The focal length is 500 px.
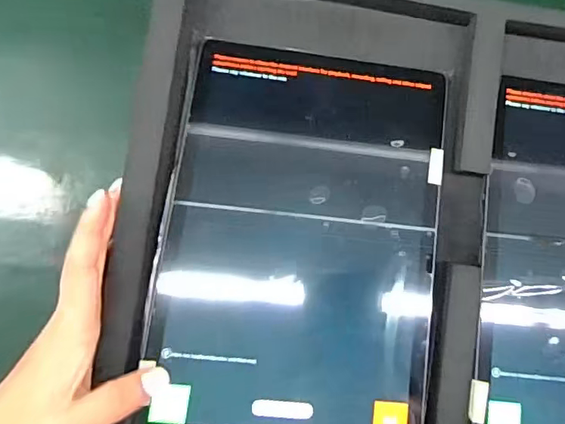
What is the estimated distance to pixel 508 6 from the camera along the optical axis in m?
0.308

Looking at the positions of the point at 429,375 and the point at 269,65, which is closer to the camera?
the point at 429,375

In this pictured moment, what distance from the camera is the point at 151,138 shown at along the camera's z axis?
12.59 inches

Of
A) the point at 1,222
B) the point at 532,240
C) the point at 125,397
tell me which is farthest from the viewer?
the point at 1,222

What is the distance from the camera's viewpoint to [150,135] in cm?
31.9

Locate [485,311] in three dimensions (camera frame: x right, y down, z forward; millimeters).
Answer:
(129, 63, 302)

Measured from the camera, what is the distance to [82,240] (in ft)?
0.937

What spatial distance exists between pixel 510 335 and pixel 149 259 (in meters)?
0.227

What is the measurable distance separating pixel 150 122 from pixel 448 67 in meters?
0.197

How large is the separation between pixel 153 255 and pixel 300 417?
129 mm

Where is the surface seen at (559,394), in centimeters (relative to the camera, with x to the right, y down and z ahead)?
(17.3, 11.4, 29.2)

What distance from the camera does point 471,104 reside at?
1.005 ft

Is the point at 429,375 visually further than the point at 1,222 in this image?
No

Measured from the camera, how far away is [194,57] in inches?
13.09

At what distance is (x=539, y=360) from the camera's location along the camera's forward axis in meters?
0.294

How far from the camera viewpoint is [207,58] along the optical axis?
33.7 centimetres

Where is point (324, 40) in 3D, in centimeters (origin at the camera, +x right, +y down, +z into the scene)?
(3.0, -12.1, 34.6)

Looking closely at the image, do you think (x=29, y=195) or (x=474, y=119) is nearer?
(x=474, y=119)

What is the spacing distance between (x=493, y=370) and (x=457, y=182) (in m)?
0.121

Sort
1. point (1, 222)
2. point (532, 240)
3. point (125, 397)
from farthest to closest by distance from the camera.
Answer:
point (1, 222), point (532, 240), point (125, 397)

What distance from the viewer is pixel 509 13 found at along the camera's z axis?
307 millimetres

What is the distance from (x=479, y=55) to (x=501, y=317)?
171mm

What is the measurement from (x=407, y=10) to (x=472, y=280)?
19.2 cm
